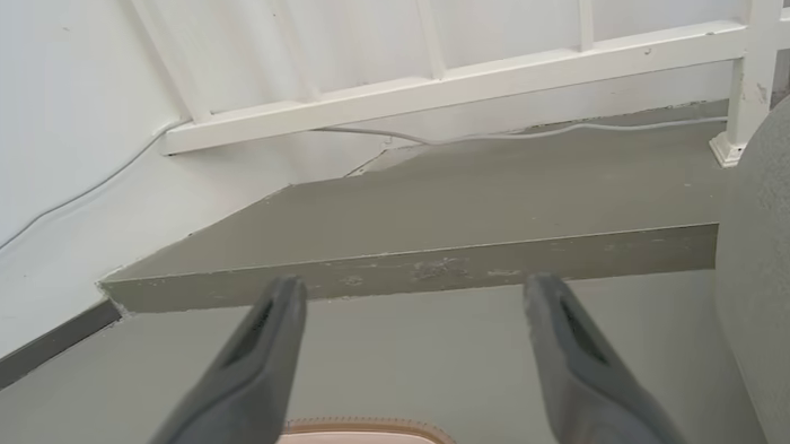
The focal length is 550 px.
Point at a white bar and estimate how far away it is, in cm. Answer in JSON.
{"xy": [694, 44], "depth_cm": 66.2}
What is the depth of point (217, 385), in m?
0.081
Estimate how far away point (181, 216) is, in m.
0.947
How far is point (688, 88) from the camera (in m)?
0.882
